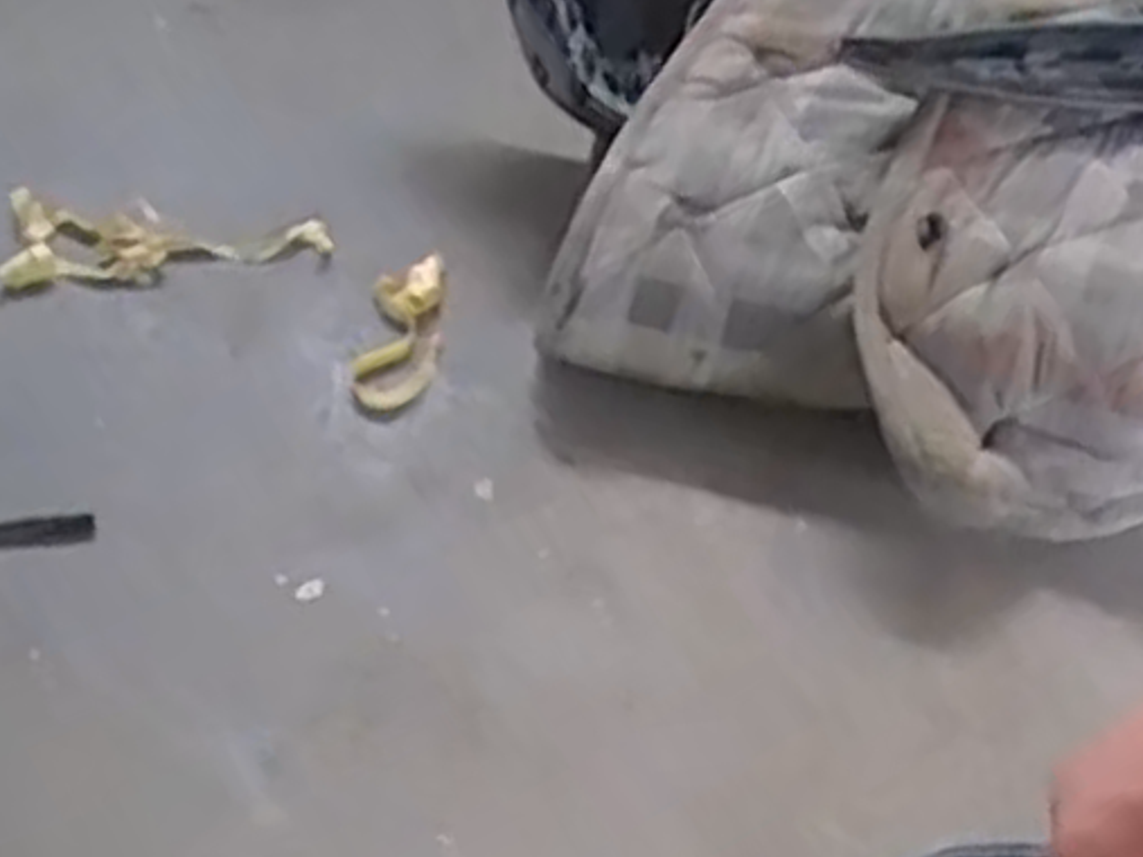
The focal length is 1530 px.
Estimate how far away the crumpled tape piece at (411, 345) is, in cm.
117.8
